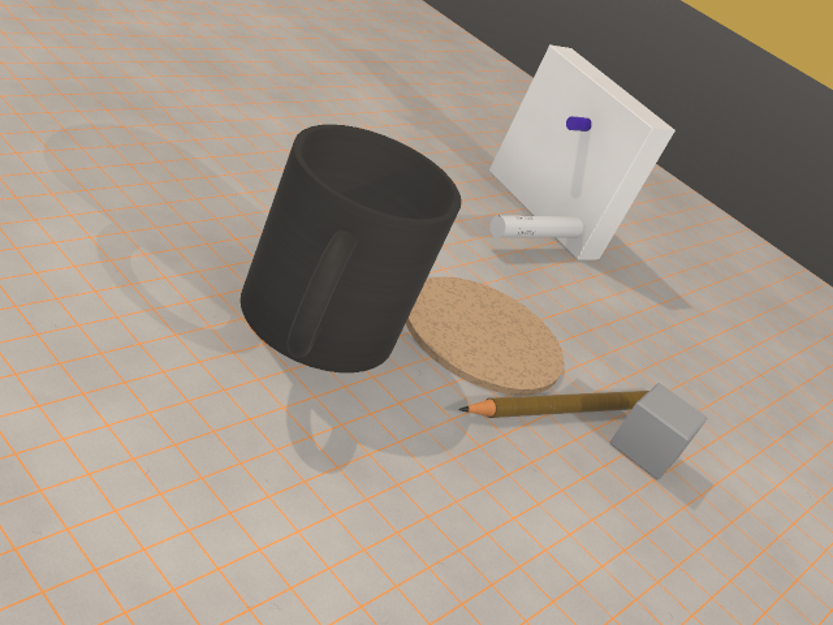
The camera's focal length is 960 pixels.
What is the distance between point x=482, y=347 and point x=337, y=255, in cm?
Approx. 13.9cm
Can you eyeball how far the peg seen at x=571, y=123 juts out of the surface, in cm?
Approx. 1.4cm
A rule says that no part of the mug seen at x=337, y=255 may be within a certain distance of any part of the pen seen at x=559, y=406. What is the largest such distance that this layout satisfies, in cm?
Approx. 4.2cm
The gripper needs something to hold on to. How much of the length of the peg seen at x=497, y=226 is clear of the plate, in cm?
Approx. 6.9cm
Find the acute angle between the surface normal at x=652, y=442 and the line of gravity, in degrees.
Approx. 90 deg
